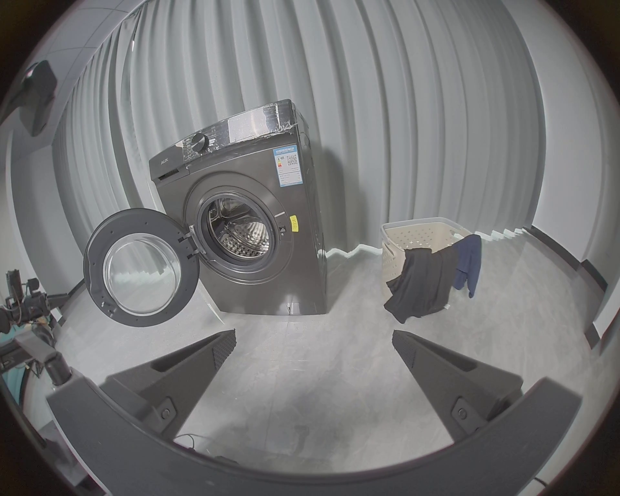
Which is the far one, the point at x=270, y=193 or the point at x=262, y=309? -> The point at x=262, y=309.
the depth at the point at x=349, y=393 in metres? -> 0.450 m.
distance camera the point at x=258, y=142
Give it in metres. -> 0.404 m.
Give me the range from the camera to the point at x=381, y=264. Give it in metres. -> 1.027 m.
Depth reading at the point at x=379, y=222 in metres? -> 1.046 m.
Measure the straight-line distance from the point at x=393, y=116 to the point at x=258, y=142. Give it in metres. -> 0.845 m.
